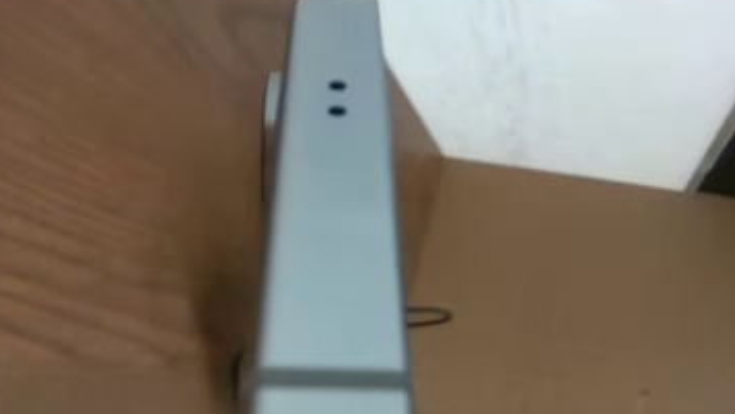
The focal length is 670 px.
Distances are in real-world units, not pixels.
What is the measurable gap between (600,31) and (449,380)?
62.1cm

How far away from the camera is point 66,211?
13.93 inches

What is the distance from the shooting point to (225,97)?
1.582 feet

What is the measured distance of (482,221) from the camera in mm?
1103

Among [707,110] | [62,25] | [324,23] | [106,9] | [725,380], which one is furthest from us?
[725,380]

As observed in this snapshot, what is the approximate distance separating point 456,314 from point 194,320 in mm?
645

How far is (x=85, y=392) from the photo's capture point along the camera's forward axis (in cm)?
39.4

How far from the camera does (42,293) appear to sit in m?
0.35

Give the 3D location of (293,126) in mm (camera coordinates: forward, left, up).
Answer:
(98, 11, 12)

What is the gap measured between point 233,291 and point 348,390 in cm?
49.3

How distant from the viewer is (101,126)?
14.53 inches

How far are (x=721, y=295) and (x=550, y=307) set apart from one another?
23.0 centimetres

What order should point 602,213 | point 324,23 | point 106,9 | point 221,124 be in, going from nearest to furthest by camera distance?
point 324,23 < point 106,9 < point 221,124 < point 602,213

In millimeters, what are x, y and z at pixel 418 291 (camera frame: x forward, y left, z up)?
(1105, -82, -140)

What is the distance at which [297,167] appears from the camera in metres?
0.09

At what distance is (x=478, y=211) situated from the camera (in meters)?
1.11

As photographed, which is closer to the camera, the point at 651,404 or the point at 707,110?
the point at 707,110

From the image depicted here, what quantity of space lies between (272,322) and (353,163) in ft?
0.09

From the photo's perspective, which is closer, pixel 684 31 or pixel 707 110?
pixel 684 31

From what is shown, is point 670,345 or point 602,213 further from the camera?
point 602,213

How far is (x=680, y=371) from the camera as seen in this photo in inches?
37.91

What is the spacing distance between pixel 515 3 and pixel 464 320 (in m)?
0.60

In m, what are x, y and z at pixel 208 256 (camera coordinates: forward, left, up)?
(0.503, 0.122, -0.038)
